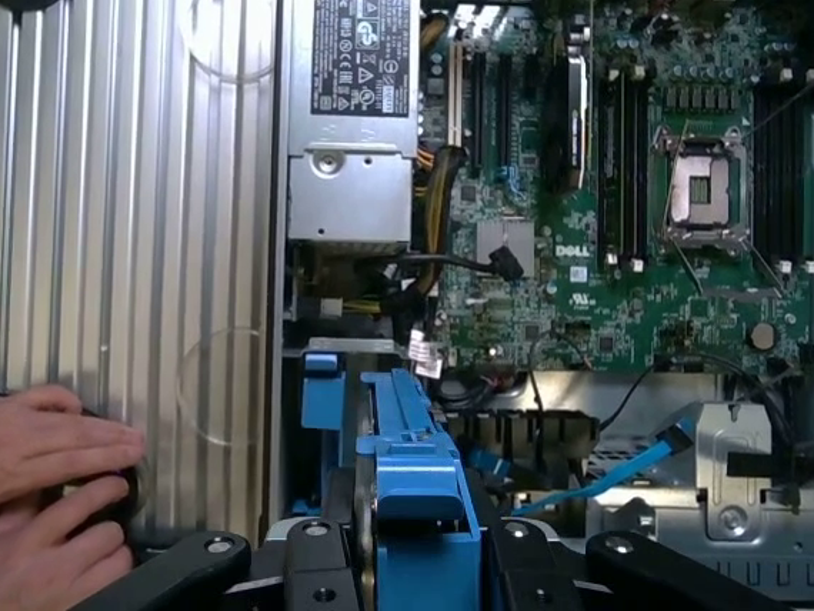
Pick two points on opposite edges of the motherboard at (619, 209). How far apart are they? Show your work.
True span ~ 29.2 cm
Endpoints: (619, 2), (619, 370)
Span in the image = 370 - 2 = 368 px
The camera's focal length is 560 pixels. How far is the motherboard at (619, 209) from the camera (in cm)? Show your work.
Depth = focal length * true span / span in the image = 560 * 29.2 / 368 = 44.4 cm
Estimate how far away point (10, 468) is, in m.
0.37
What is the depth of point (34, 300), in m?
0.46
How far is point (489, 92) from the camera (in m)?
0.44
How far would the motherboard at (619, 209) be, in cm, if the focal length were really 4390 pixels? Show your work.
Depth = focal length * true span / span in the image = 4390 * 29.2 / 368 = 348.3 cm
